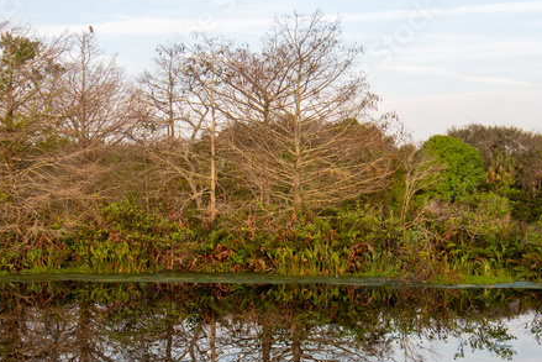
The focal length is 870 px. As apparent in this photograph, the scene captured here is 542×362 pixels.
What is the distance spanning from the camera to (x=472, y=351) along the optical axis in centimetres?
1079

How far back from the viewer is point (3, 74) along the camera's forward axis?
2043 cm

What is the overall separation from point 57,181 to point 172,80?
4.34m

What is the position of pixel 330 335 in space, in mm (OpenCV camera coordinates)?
(799, 2078, 11505)

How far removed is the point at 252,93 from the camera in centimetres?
2107

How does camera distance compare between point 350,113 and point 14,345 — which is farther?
point 350,113

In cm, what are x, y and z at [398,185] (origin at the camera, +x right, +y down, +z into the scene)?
(401, 17, 2731)

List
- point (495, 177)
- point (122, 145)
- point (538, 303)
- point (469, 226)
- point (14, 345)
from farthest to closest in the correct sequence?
1. point (495, 177)
2. point (122, 145)
3. point (469, 226)
4. point (538, 303)
5. point (14, 345)

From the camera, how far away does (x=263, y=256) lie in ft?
64.5

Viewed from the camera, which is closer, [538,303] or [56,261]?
[538,303]

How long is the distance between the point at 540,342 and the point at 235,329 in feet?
13.7

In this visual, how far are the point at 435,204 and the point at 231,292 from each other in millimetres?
5422

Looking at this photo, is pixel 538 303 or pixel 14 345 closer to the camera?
pixel 14 345

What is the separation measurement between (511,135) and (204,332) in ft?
179

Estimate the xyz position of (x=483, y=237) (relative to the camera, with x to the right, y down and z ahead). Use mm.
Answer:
(4737, 1271, 19202)

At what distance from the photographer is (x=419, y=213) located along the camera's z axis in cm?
1984

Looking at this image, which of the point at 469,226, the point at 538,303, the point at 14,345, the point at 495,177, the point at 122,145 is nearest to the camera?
the point at 14,345

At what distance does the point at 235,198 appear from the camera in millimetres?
21560

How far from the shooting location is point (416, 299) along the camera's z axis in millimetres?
15888

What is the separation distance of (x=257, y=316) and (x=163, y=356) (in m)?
3.32

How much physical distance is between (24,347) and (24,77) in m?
11.4

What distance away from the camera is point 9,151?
20502 millimetres

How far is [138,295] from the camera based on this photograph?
1651 centimetres
